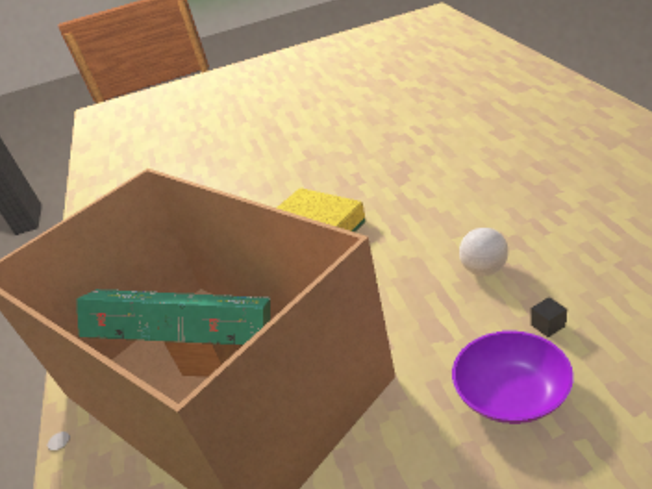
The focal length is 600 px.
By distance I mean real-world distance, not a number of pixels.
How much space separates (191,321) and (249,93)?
77.9cm

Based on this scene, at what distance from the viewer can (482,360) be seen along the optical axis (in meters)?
0.55

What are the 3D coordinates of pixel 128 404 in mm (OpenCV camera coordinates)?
(-151, 123, 454)

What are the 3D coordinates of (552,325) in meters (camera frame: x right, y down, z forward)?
(0.222, 0.079, 0.565)

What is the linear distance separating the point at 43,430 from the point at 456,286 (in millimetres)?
465

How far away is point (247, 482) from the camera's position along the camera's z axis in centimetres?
43.7

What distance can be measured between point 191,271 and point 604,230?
1.617ft

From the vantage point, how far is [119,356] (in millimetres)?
679

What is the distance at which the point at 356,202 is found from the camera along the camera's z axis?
2.574 ft

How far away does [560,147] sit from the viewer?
0.85 metres

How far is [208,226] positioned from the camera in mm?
639

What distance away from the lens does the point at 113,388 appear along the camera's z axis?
0.45m

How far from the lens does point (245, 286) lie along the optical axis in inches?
26.13

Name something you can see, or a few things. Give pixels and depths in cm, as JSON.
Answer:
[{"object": "box", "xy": [171, 317], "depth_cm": 57.9}, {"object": "bowl", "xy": [512, 376], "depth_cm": 53.7}]
